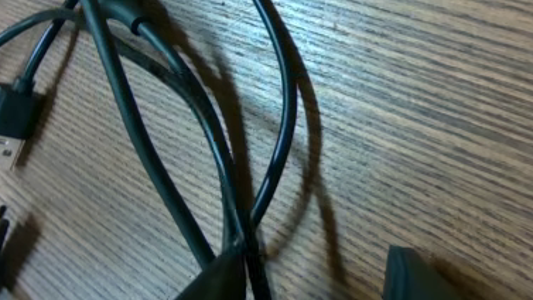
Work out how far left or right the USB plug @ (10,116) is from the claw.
Best guess: 0.10 m left.
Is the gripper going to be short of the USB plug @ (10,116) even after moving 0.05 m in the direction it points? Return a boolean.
True
